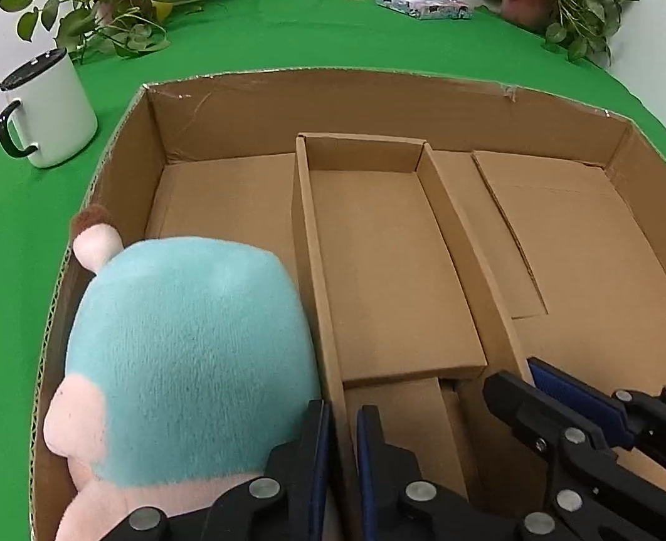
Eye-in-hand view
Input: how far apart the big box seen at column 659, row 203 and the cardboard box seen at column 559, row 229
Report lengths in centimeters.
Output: 12.3 cm.
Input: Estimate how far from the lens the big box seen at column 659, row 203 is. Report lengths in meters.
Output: 0.253 m.
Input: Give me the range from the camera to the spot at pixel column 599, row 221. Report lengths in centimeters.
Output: 27.6 cm.
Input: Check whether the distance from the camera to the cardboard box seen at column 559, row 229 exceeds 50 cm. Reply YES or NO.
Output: NO.
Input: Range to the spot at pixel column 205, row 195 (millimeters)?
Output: 265 mm.
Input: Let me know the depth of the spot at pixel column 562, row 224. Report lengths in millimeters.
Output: 268 mm.
